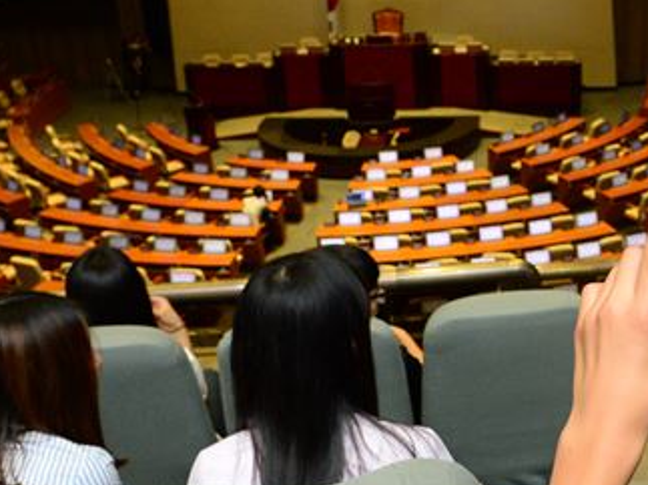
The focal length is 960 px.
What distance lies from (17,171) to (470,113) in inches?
229

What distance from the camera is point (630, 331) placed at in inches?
29.4

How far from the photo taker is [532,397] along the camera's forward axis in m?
2.42

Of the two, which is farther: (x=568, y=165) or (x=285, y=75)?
(x=285, y=75)

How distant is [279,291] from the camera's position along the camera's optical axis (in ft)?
5.72

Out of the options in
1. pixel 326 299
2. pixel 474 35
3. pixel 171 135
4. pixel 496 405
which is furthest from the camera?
pixel 474 35

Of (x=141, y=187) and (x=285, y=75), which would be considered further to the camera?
(x=285, y=75)

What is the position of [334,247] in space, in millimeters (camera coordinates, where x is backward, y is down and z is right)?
(-2603, 13, 29)

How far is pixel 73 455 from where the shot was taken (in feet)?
6.15

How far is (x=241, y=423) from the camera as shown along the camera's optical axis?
6.08 ft

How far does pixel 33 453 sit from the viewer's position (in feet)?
6.18

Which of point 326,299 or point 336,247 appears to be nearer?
point 326,299

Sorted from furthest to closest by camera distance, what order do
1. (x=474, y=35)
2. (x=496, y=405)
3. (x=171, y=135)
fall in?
(x=474, y=35)
(x=171, y=135)
(x=496, y=405)

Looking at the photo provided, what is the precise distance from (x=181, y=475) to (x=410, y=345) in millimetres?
714

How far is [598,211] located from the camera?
8.55 metres

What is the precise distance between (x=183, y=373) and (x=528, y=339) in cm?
86

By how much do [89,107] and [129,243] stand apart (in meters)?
7.38

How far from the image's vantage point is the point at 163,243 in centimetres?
782

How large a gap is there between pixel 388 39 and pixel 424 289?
9.98m

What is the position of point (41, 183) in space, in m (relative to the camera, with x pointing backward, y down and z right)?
(-10.30, -0.62, -2.90)

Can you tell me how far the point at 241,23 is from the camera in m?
14.6

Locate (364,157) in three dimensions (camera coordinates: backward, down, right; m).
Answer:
(-11.33, -1.01, 0.48)

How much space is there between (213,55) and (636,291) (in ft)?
46.8
